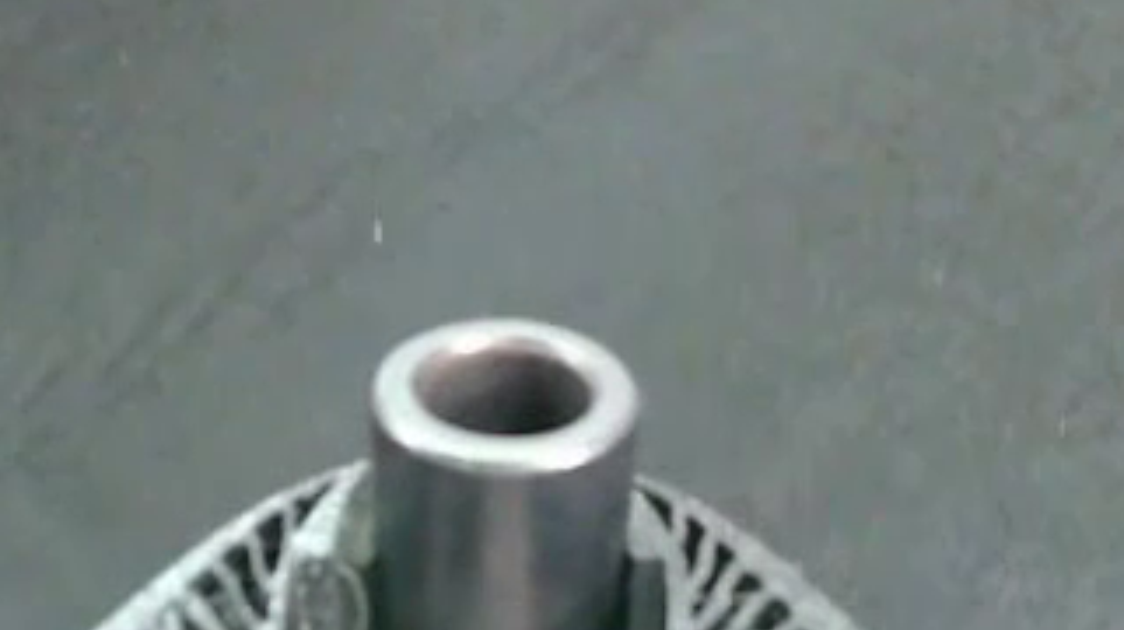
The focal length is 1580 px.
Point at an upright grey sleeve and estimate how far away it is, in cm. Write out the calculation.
Pixel: (488, 519)
Edge pixels: (372, 579), (621, 579)
Apparent span = 621 − 372 = 249 px
Actual span ≈ 1.9 cm
Distance = focal length × actual span / apparent span = 1580 × 1.9 / 249 = 12.1 cm
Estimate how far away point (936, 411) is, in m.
0.256
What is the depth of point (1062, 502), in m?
0.246
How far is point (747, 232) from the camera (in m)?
0.280
